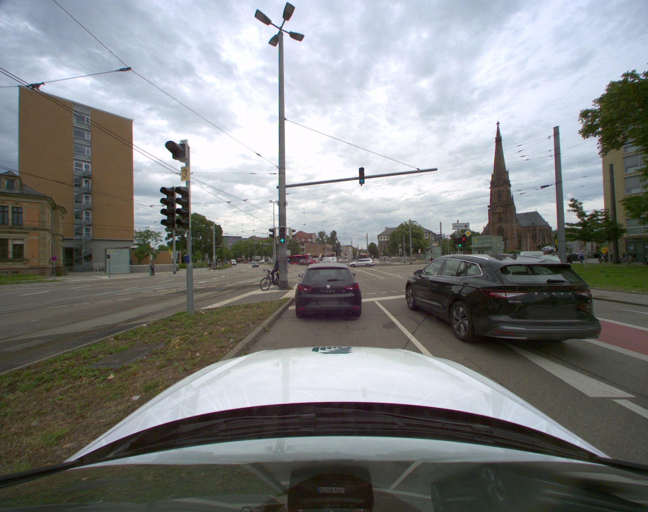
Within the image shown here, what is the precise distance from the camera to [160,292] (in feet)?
44.7

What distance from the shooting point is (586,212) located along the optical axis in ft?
63.9

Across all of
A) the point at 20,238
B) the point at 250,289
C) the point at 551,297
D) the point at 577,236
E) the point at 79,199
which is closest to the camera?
the point at 551,297

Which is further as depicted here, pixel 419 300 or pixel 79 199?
pixel 79 199

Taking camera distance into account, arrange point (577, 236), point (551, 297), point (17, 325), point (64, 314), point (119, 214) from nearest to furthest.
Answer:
point (551, 297), point (17, 325), point (64, 314), point (577, 236), point (119, 214)

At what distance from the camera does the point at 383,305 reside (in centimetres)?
794

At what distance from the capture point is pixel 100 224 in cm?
5713

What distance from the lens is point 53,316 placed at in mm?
7694

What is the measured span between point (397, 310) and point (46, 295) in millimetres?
18786

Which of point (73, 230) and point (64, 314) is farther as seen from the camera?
point (73, 230)

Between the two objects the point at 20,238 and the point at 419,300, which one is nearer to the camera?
the point at 419,300

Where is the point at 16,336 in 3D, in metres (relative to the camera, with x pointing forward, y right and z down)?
(5.55, -7.14, 1.84)

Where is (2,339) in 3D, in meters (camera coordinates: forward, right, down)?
(5.33, -7.15, 1.84)

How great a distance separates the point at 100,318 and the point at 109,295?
812 cm

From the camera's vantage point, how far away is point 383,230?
35299 millimetres

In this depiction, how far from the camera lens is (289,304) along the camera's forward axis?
811cm

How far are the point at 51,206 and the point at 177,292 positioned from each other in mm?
41762

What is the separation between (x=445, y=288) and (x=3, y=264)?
165 feet

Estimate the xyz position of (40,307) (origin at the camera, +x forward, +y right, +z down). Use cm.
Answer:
(984, -1167, 211)

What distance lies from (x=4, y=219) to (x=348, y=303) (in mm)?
48820

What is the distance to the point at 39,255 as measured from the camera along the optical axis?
32483 millimetres

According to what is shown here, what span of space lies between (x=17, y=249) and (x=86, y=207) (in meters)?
21.8

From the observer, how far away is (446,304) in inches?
199
